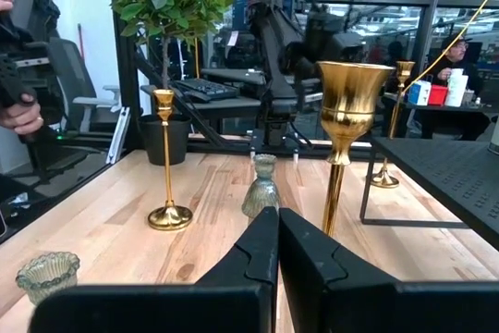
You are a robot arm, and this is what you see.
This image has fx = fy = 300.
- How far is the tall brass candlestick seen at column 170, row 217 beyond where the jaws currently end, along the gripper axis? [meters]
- roughly 0.298 meters
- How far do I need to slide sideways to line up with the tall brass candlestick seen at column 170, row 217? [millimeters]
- 137 millimeters to the left
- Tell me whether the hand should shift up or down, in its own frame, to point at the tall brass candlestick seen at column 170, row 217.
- down
